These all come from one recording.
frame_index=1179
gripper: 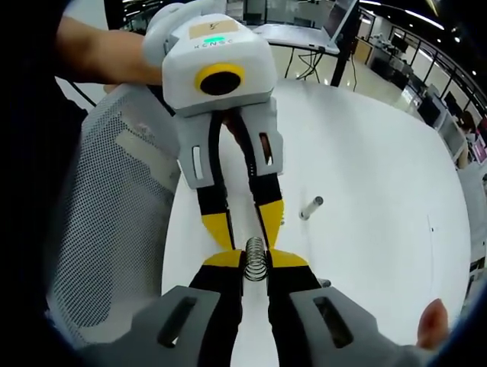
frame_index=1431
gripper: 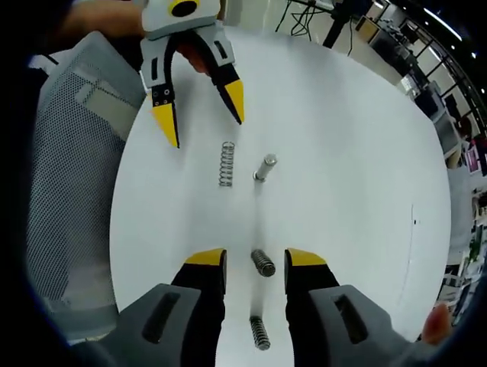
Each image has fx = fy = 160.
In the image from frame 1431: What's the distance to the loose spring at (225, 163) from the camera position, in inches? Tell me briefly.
7.7 inches or so.
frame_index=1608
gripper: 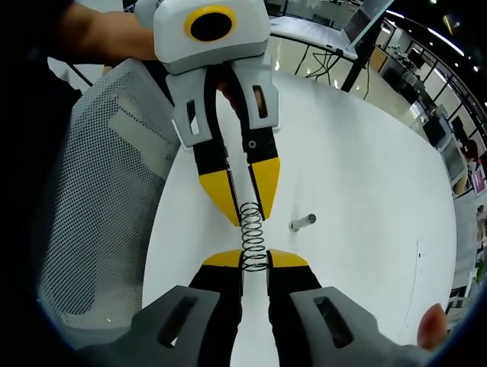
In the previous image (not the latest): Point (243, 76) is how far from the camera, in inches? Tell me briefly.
9.3 inches from the camera.
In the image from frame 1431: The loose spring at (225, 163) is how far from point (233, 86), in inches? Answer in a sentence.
The distance is about 3.6 inches.
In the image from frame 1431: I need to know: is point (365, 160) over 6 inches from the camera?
Yes.
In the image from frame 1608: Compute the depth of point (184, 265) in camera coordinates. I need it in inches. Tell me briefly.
Roughly 7.4 inches.
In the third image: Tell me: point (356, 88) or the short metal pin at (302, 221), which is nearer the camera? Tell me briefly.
The short metal pin at (302, 221).
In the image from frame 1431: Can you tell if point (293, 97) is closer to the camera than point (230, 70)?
No.
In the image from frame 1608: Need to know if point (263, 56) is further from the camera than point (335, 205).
No.
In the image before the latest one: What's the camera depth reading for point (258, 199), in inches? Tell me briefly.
7.5 inches or so.
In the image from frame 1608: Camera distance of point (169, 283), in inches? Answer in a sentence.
I'd estimate 6.9 inches.
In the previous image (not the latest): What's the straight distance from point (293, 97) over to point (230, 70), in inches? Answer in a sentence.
The distance is about 5.5 inches.
